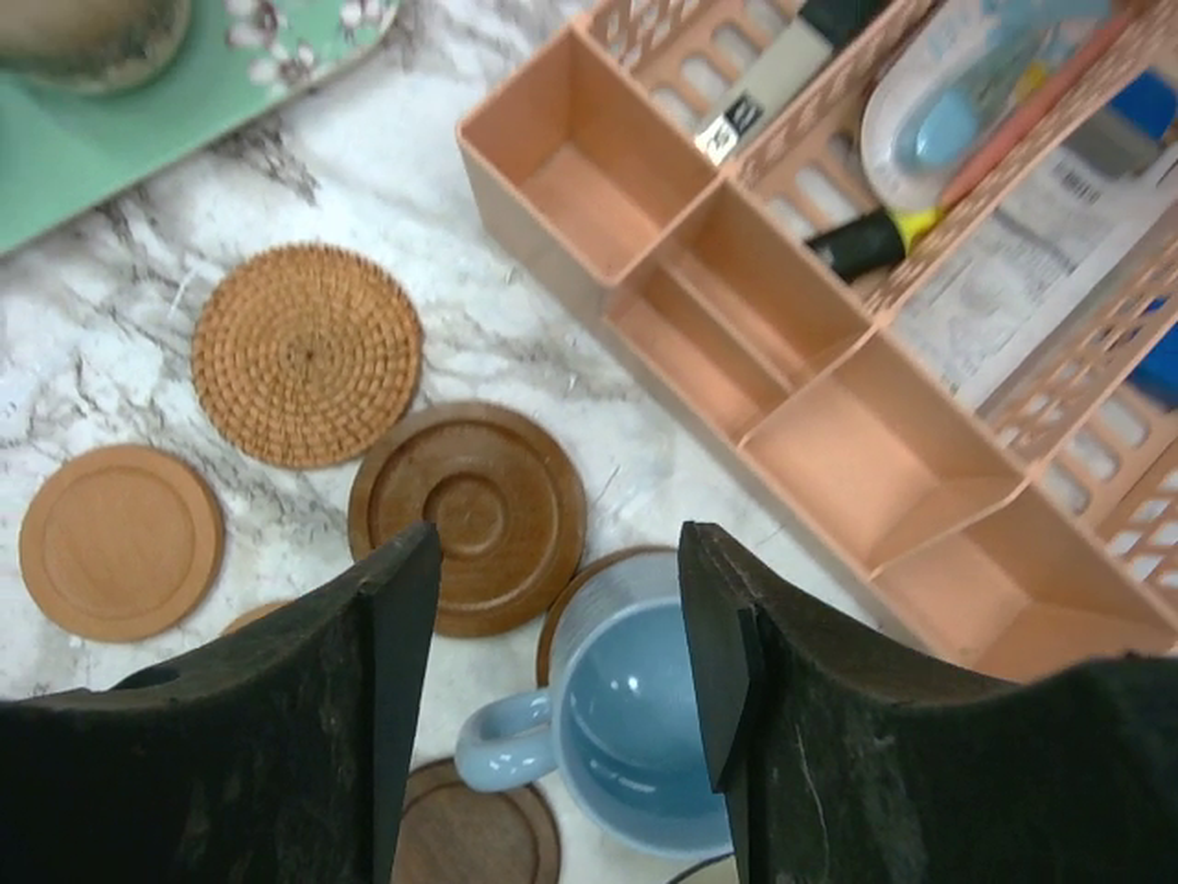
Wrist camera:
[request] How far apart are the light blue cup at (x=615, y=722) and the peach desk organizer at (x=906, y=470) in real space, point to point? Report lengths in cm. No need to be exact.
[reply] 17 centimetres
[request] would the coaster at (x=308, y=332) be more than 26 centimetres across
Return a boolean.
[reply] False
